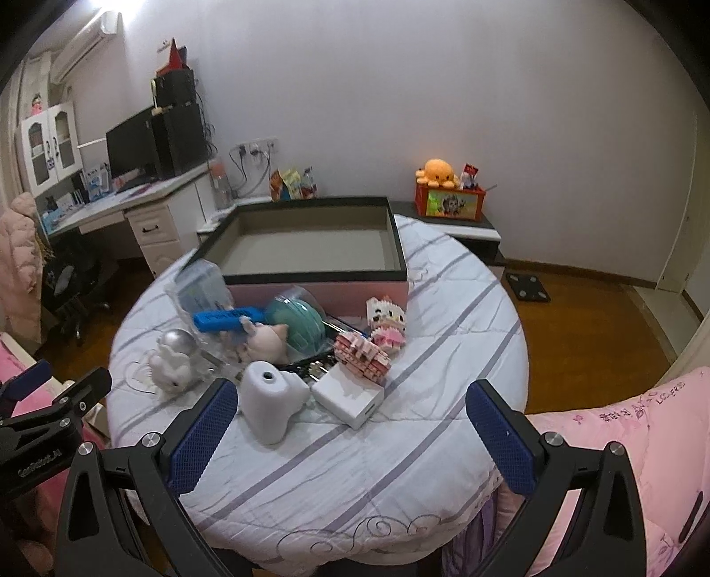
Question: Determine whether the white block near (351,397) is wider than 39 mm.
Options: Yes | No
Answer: Yes

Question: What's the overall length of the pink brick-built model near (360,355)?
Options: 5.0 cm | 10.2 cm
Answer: 5.0 cm

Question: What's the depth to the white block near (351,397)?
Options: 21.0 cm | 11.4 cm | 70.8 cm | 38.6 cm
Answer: 21.0 cm

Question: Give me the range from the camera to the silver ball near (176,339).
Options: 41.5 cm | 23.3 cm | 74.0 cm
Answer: 23.3 cm

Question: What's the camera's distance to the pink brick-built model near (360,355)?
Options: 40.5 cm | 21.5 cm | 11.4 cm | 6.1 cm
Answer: 21.5 cm

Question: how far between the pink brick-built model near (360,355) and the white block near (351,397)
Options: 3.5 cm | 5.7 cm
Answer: 3.5 cm

